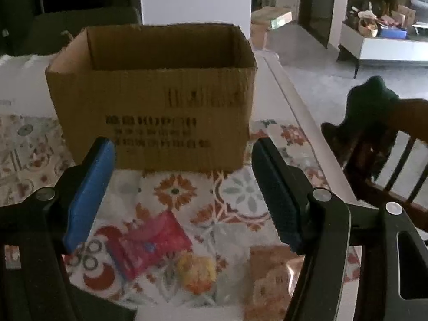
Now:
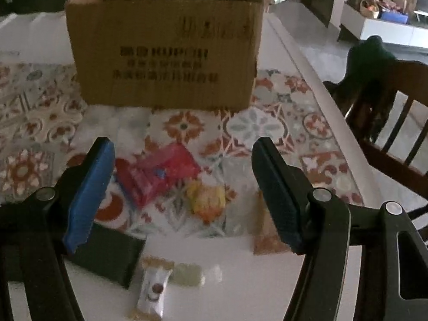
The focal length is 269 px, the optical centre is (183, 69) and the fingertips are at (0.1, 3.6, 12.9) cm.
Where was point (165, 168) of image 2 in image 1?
[155, 243]
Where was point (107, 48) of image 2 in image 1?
[92, 117]
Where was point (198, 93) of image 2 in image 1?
[189, 156]
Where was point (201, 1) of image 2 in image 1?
[186, 70]
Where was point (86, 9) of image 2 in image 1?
[68, 79]
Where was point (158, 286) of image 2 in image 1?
out of view
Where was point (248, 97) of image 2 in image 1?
[242, 157]
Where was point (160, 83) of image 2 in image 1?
[149, 149]
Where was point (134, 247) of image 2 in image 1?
[126, 316]
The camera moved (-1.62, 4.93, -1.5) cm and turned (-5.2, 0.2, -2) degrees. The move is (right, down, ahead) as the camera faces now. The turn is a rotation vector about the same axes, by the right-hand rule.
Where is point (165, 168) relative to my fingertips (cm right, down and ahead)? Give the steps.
In image 1: (155, 243)
Lens distortion: too large to triangulate
Depth ≈ 24.5 cm
Right of the camera ≈ -1.8 cm
Down from the camera ≈ 9.6 cm
From the fingertips = (right, down, depth) − fingertips = (-1.8, 9.6, 24.5) − (0.1, 3.6, 12.9) = (-1.9, 6.0, 11.6) cm
Would closing now pinch that exact spot? no
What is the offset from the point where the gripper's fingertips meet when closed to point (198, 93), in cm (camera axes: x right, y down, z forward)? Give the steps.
In image 1: (189, 156)
Lens distortion: too large to triangulate
Depth ≈ 34.1 cm
Right of the camera = (x − centre x) × depth ÷ focal length = (198 − 183) × 34.1 ÷ 269 = 1.9 cm
Down from the camera = (y − centre y) × depth ÷ focal length = (93 − 69) × 34.1 ÷ 269 = 3.0 cm
From the fingertips = (right, down, depth) − fingertips = (1.9, 3.0, 34.1) − (0.1, 3.6, 12.9) = (1.8, -0.6, 21.2) cm
Would closing now pinch that exact spot? no
